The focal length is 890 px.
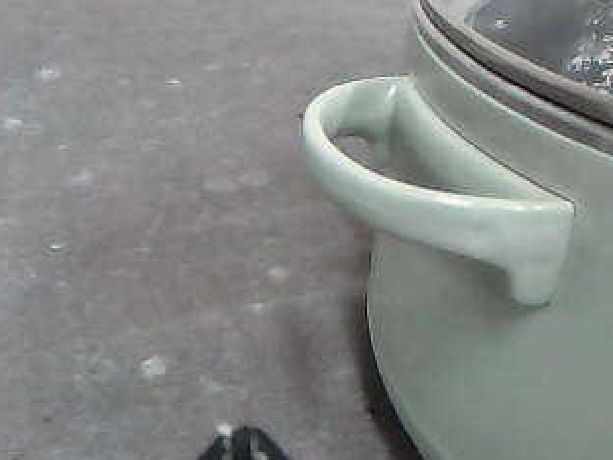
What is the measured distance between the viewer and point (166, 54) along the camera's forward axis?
1.891 feet

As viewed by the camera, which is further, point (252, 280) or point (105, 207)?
point (105, 207)

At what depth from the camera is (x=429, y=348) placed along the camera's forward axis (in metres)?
0.240

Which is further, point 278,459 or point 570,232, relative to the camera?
point 570,232

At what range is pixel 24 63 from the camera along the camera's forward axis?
1.835 feet

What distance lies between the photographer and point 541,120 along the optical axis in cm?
18.4

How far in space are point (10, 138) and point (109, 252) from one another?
0.434 ft

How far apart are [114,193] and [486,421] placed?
9.83 inches

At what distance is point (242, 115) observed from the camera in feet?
1.634

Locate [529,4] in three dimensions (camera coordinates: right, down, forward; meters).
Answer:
(0.072, -0.073, 0.301)

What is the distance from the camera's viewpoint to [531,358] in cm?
20.5

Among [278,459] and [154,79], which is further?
[154,79]

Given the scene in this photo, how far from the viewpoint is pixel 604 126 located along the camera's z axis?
17.4 centimetres

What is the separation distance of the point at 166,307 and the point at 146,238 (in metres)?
0.052

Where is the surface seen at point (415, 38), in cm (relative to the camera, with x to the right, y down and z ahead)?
(2.8, -4.9, 23.6)

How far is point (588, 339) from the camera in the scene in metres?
0.190

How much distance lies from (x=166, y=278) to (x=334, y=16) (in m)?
0.328

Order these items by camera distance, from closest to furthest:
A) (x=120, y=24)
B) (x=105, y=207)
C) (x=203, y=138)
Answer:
(x=105, y=207) < (x=203, y=138) < (x=120, y=24)

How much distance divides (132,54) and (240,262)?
254 millimetres

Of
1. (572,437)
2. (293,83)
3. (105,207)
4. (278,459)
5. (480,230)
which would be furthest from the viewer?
(293,83)

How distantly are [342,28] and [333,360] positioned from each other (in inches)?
13.67

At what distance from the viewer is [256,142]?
469 millimetres

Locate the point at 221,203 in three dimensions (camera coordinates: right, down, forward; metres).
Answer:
(-0.040, -0.012, 0.415)
